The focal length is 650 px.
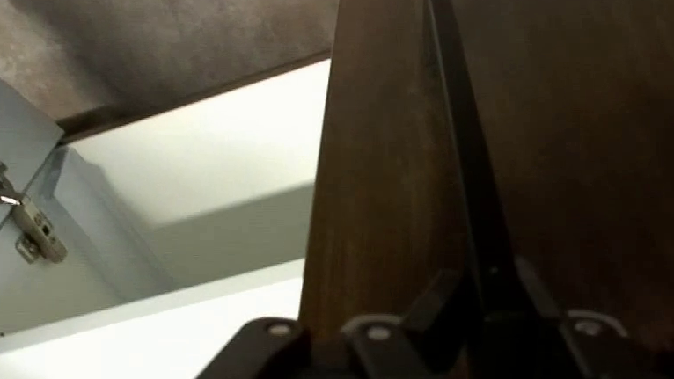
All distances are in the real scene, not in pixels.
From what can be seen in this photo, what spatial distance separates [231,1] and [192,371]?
442 millimetres

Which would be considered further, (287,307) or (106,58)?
(106,58)

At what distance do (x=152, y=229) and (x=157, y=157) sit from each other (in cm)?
10.7

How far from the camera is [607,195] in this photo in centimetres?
20.4

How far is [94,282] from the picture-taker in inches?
27.65

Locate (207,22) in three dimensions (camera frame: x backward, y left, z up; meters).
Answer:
(-0.761, 0.148, 0.190)

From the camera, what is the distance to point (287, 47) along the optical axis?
0.772 m

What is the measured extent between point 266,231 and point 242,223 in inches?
1.16

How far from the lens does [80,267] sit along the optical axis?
68.9cm

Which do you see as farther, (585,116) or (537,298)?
(585,116)

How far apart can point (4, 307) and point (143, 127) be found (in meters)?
0.228

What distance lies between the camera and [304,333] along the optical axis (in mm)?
119

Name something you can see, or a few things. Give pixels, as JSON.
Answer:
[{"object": "long dark bar handle", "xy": [460, 114]}]

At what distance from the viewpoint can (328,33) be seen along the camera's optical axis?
2.491ft

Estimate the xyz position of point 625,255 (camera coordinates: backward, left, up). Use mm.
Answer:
(-181, -83, -19)

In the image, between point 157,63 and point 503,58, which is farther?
point 157,63

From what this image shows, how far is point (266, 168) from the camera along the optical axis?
0.723m

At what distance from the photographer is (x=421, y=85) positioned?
0.842ft
